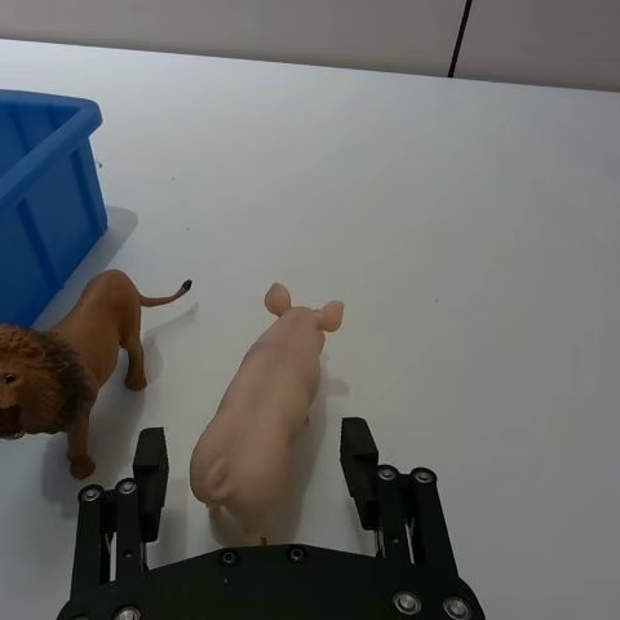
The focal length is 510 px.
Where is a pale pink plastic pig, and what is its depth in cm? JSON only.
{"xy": [243, 459], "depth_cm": 15.0}
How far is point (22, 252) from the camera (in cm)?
22.9
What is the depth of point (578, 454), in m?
0.19
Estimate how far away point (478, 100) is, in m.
0.40
